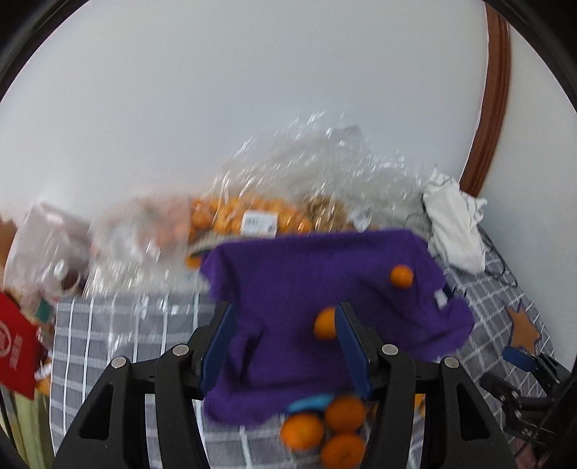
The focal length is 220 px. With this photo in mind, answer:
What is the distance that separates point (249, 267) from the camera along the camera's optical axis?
0.304 meters

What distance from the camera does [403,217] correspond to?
16.66 inches

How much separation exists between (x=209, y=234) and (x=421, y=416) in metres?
0.420

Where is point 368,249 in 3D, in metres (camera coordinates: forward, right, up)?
(0.344, 0.136, 0.001)

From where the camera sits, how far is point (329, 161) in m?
0.386

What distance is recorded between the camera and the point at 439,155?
449 millimetres

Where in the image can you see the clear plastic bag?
(288, 188)

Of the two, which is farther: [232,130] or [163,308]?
[232,130]

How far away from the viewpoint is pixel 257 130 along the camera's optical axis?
13.84 inches

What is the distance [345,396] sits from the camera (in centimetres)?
18.1

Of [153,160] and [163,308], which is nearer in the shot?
[163,308]

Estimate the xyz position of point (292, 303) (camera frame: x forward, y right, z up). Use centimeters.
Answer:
(27.8, 0.9, -6.8)

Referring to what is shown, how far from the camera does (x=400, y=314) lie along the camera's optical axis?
0.268 meters

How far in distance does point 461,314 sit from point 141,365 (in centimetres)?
35.5

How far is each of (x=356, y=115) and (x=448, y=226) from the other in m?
0.283

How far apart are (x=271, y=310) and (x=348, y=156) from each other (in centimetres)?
31.1

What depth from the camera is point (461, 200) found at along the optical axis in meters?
0.333

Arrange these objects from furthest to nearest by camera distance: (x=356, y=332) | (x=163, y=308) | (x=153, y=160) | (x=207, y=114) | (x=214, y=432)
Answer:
(x=153, y=160)
(x=207, y=114)
(x=163, y=308)
(x=214, y=432)
(x=356, y=332)
